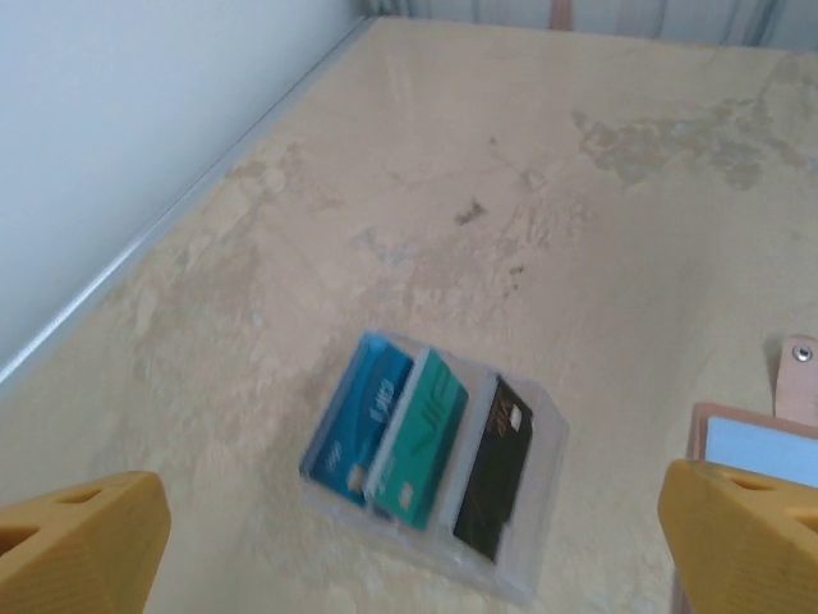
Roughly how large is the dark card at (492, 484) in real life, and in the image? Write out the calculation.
Real size: about 8.6 cm
Edge pixels: (474, 549), (518, 398)
Size in the image = sqrt((518 - 474)^2 + (549 - 398)^2) = 157 px
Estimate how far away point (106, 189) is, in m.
0.515
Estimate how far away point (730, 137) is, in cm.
43.6
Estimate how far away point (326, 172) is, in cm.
49.7
